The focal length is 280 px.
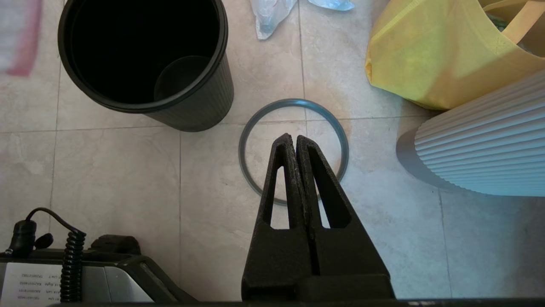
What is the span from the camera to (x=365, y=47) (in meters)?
0.666

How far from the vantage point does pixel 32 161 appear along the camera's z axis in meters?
0.644

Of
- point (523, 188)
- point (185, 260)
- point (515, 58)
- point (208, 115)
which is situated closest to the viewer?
point (515, 58)

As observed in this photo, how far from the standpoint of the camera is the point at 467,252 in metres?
0.614

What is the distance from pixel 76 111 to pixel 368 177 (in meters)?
0.716

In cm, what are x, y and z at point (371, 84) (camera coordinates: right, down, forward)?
(23.7, -16.8, 65.7)

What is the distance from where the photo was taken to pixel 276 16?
638 mm

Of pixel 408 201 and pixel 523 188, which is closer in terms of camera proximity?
pixel 523 188

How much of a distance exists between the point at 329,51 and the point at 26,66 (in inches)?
29.36

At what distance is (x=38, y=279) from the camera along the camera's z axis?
375 millimetres

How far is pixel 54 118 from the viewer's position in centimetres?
65.6

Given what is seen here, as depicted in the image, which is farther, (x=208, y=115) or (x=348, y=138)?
(x=348, y=138)

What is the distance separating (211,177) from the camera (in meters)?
0.639

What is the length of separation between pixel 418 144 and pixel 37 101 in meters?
0.878

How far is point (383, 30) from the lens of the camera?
0.572 m

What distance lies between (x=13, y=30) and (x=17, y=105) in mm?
191

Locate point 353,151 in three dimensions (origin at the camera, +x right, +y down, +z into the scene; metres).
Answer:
(0.189, -0.007, 0.642)

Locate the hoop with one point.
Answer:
(294, 101)
